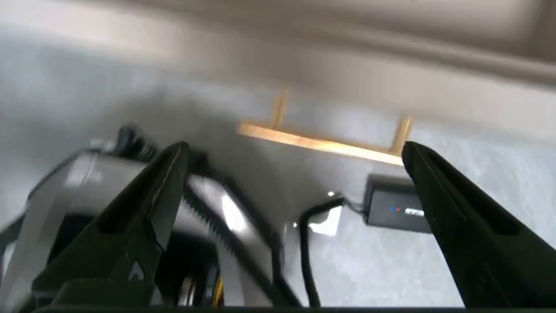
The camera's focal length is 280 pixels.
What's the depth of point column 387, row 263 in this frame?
64 cm
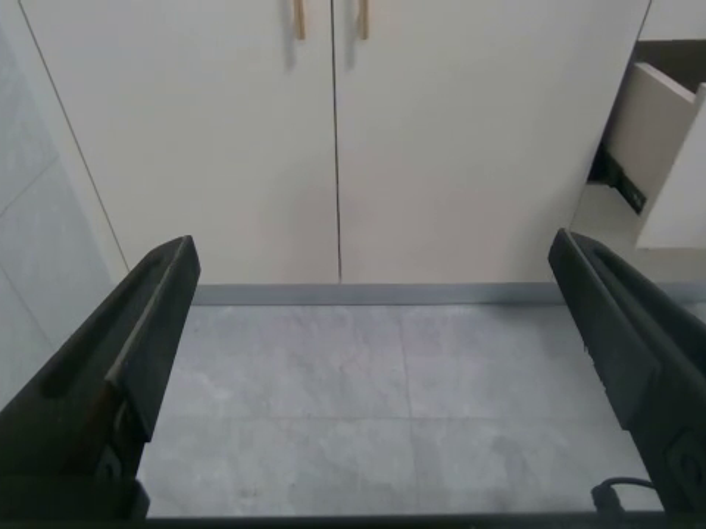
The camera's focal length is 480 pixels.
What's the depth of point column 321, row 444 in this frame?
80 cm
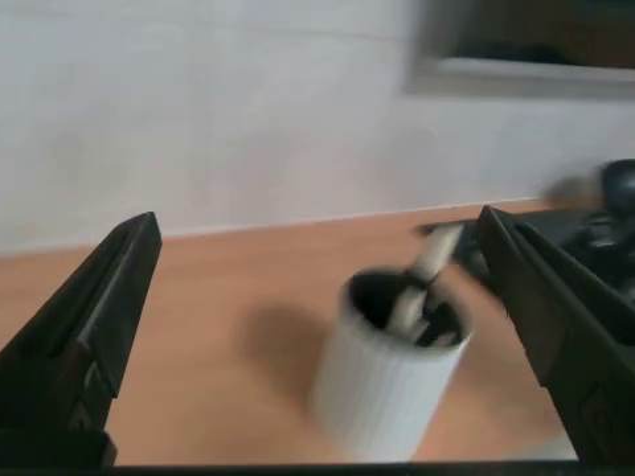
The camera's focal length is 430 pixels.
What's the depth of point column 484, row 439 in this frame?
60 cm
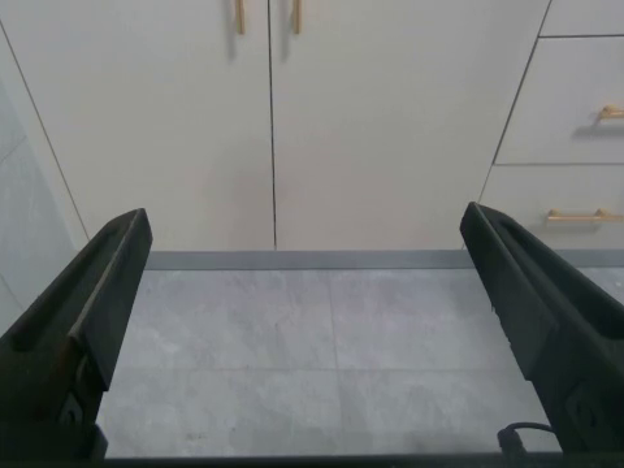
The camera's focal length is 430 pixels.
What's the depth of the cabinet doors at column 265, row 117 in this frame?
74 cm
